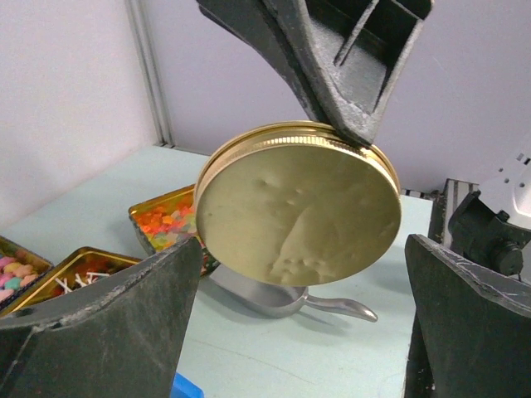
Operator: Is the gripper pointing at the gold lid at [297, 202] tightly enough, meaning within 1.7 in? Return a boolean.
Robot: true
Operator: gap between jaw tips and the metal scoop at [273, 300]? Round it.
Robot: Approximately 14 in.
Operator: What's the camera's distance to the gold lid at [297, 202]? Round it.
Robot: Looks like 5 in.
